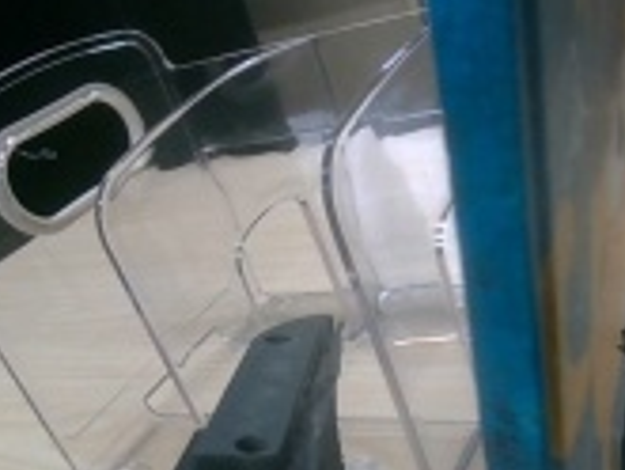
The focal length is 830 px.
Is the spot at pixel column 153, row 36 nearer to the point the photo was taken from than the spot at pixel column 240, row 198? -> No.
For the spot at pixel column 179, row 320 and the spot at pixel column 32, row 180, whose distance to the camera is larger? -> The spot at pixel column 32, row 180.
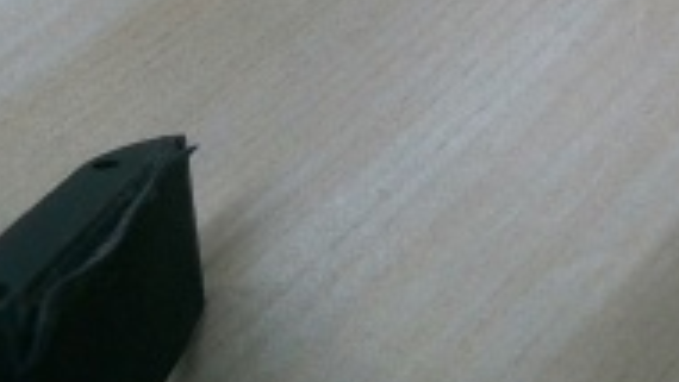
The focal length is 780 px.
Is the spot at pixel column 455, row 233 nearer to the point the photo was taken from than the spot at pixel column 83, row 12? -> Yes.
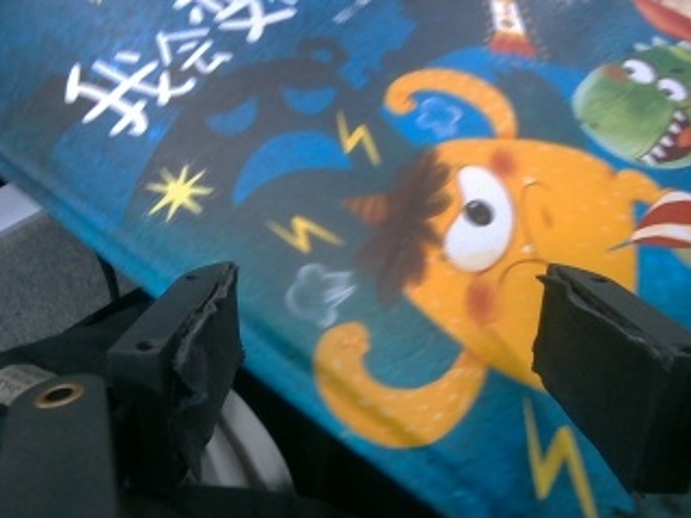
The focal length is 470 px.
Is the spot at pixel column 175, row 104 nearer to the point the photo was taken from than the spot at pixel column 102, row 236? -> No.
